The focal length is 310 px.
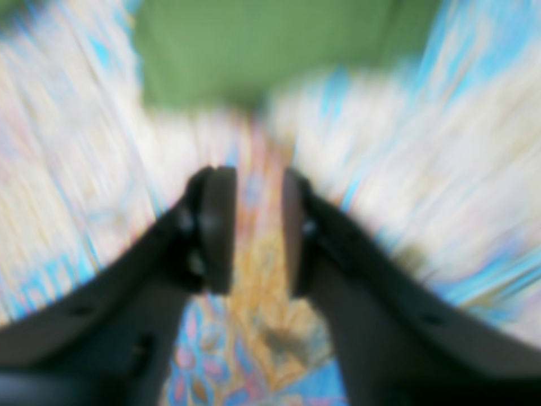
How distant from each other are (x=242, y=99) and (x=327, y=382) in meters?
0.213

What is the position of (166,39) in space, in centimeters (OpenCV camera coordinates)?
(-9.2, -14.5, 26.8)

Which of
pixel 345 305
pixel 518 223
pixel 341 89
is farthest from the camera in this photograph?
pixel 341 89

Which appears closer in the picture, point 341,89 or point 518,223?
point 518,223

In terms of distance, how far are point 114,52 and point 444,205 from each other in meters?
0.313

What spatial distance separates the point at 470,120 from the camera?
207 millimetres

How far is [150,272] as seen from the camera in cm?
6.9

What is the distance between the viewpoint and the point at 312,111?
233mm

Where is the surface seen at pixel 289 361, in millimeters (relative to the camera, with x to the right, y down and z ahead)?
(13, 106, 208)

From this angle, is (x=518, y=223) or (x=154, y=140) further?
(x=154, y=140)

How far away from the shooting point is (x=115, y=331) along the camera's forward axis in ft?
0.180

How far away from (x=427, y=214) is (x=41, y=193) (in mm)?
330

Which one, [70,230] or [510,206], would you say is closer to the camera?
[510,206]

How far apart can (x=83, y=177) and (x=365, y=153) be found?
9.67 inches

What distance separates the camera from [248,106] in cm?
24.5

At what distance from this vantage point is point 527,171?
0.193 metres

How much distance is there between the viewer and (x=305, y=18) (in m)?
0.241

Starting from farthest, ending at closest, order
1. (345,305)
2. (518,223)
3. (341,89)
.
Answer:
(341,89), (518,223), (345,305)

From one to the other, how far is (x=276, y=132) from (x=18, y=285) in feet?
0.904

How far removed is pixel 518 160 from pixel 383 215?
0.085 meters

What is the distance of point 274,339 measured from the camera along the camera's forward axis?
0.698ft

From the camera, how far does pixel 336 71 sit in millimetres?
233

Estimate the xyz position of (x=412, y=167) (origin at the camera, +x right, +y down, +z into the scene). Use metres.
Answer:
(0.093, -0.024, 0.209)
